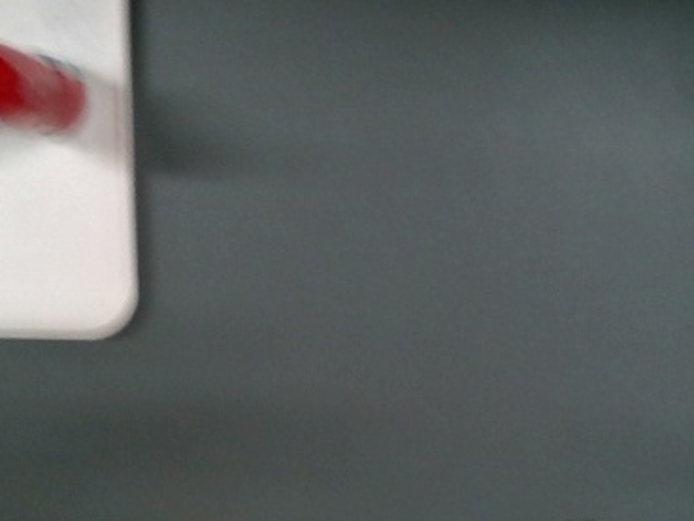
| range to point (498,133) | 48.9 centimetres |
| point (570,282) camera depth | 50.0 centimetres |
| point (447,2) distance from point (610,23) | 10.9 centimetres |
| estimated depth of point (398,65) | 48.5 centimetres |
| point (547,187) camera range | 49.3 centimetres |
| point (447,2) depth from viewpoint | 47.9 centimetres |
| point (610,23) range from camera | 47.8 centimetres |
